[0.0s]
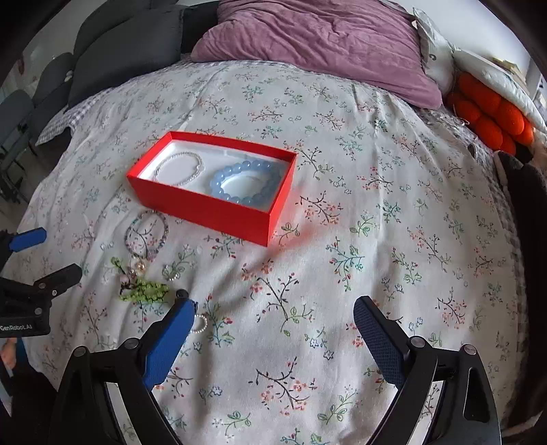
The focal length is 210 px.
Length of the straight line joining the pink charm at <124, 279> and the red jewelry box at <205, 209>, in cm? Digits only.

12.4

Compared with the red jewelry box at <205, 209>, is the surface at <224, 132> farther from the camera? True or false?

true

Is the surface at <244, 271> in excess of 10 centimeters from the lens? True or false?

true

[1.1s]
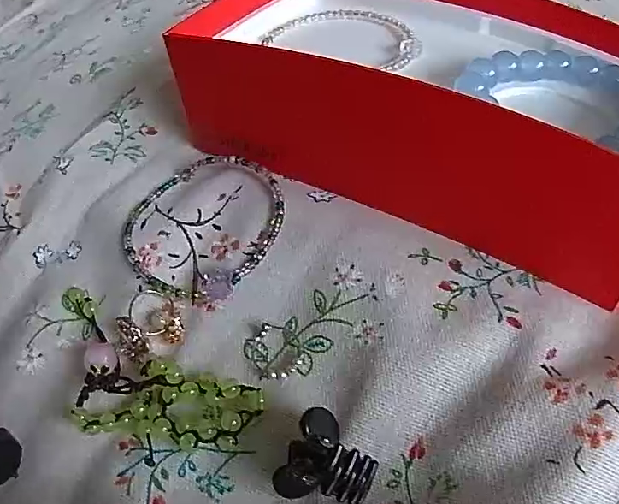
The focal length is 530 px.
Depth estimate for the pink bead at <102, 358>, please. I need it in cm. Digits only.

16.2

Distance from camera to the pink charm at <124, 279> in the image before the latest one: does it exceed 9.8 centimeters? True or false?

true

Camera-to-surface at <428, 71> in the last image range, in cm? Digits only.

18.1

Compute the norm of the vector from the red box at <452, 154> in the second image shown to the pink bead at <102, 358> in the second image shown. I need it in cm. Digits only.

12.5

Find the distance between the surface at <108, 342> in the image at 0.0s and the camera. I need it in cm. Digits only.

15.2

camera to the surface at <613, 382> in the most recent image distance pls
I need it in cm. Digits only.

12.6

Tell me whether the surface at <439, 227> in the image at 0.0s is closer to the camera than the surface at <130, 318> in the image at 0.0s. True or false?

false

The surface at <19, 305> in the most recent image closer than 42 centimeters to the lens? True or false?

true

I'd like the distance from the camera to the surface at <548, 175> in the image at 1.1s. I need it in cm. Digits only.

13.1

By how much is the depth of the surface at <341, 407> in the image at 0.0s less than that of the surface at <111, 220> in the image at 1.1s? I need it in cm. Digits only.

6.4

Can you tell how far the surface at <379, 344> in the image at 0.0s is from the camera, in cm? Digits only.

7.5

